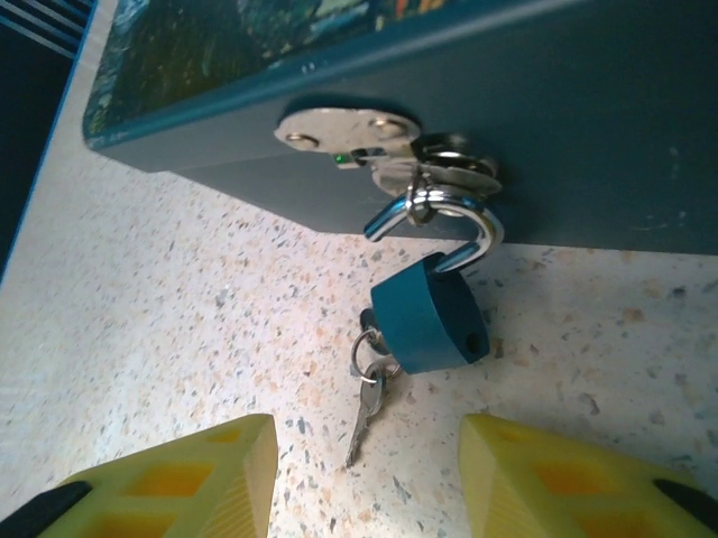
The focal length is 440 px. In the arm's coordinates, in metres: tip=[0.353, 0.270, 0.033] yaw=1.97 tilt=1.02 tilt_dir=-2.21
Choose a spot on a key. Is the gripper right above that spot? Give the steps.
Key: pixel (373, 391)
Spot straight below the gripper: (425, 436)
Gap right in the picture ~ -0.015 m
Gap up in the picture ~ 0.012 m
Picture right, in the arm's axes = (cos(yaw), sin(yaw)) = (cos(1.97), sin(1.97)) = (-0.389, 0.921)
Picture up, in the arm's axes = (-sin(yaw), cos(yaw)) = (-0.921, -0.389)
Move = gap right * picture right + gap up * picture up = -0.015 * (-0.389, 0.921) + 0.012 * (-0.921, -0.389) = (-0.005, -0.018) m
New position = tip + move = (0.353, 0.270) + (-0.005, -0.018) = (0.348, 0.252) m
Length of the move = sqrt((-0.005)**2 + (-0.018)**2) = 0.019 m
Lined up (within 0.02 m)? 0.019 < 0.02, so yes
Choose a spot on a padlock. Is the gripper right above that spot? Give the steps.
Padlock: pixel (430, 322)
Spot straight below the gripper: (425, 436)
Gap right in the picture ~ 0.017 m
Gap up in the picture ~ 0.021 m
Picture right, in the arm's axes = (cos(yaw), sin(yaw)) = (cos(1.97), sin(1.97)) = (-0.389, 0.921)
Picture up, in the arm's axes = (-sin(yaw), cos(yaw)) = (-0.921, -0.389)
Move = gap right * picture right + gap up * picture up = 0.017 * (-0.389, 0.921) + 0.021 * (-0.921, -0.389) = (-0.026, 0.007) m
New position = tip + move = (0.353, 0.270) + (-0.026, 0.007) = (0.327, 0.277) m
Length of the move = sqrt((-0.026)**2 + 0.007**2) = 0.027 m
Lined up (within 0.02 m)? 0.027 >= 0.02, so no
